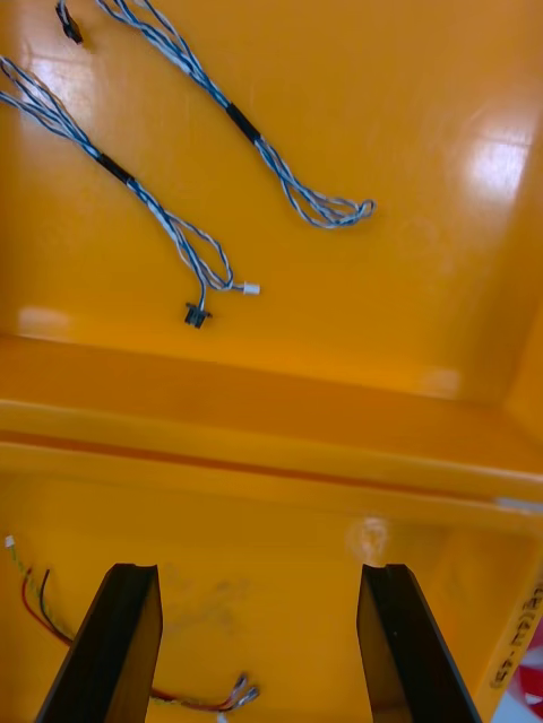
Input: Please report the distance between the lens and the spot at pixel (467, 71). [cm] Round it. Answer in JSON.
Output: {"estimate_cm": 20}
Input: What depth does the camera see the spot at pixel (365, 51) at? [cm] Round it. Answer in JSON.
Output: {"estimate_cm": 20}
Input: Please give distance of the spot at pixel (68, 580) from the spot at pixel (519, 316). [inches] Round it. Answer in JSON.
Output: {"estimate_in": 13}
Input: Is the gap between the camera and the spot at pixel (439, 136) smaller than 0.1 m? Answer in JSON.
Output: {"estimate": false}
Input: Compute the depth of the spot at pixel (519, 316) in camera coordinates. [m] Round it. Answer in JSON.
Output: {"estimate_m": 0.24}
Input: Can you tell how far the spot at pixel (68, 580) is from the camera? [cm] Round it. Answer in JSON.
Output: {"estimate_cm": 29}
